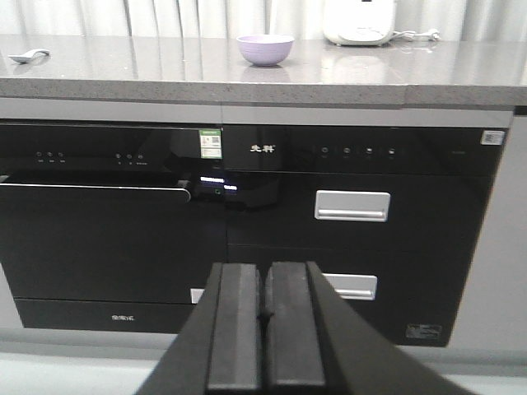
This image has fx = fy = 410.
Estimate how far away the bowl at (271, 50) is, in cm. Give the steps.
Physical size ≈ 11.5 cm
Edge pixels: (240, 50), (290, 50)
Size in the image = 290 - 240 = 50 px
Distance = focal length × physical size / size in the image = 410 × 11.5 / 50 = 94.3 cm
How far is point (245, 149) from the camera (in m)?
0.884
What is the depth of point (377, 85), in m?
0.799
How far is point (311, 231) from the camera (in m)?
0.969
